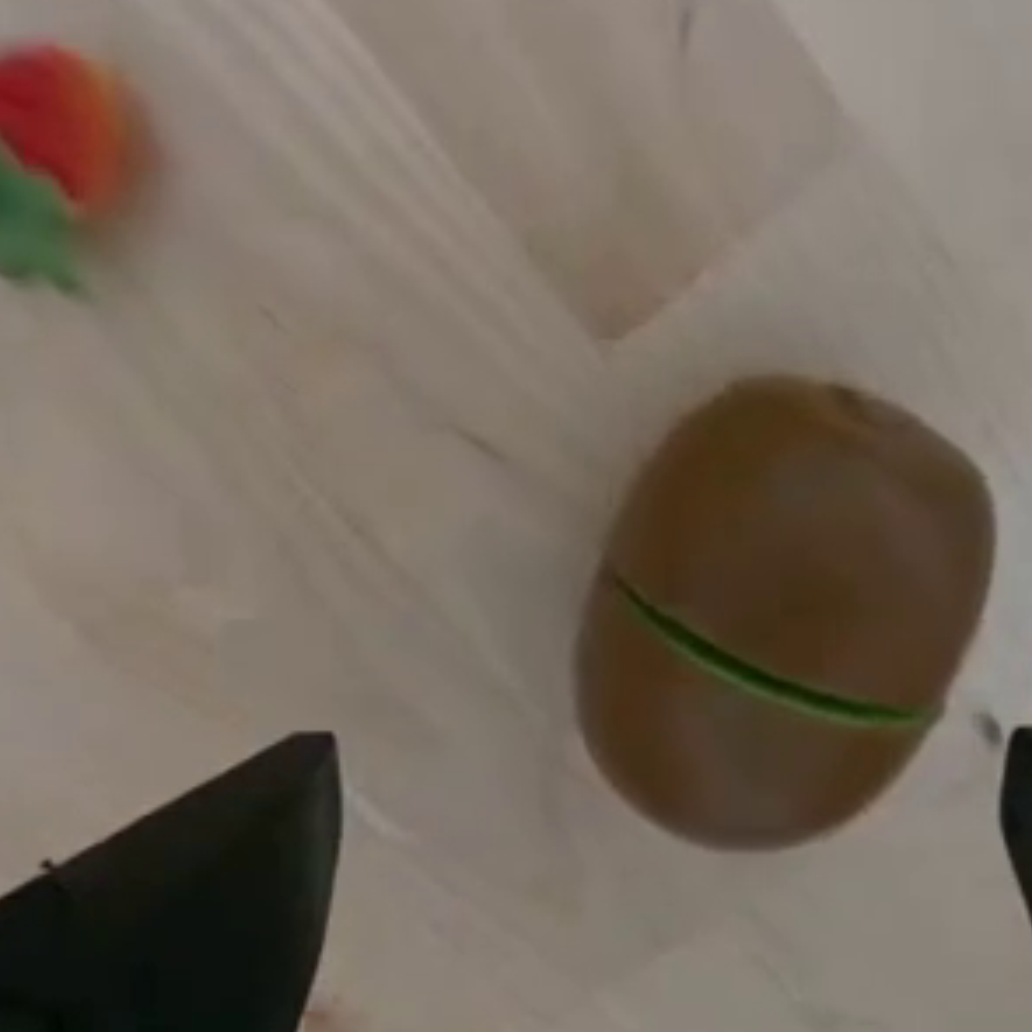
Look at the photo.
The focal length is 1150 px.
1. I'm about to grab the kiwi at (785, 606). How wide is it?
5.5cm.
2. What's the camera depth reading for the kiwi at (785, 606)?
15.5cm.
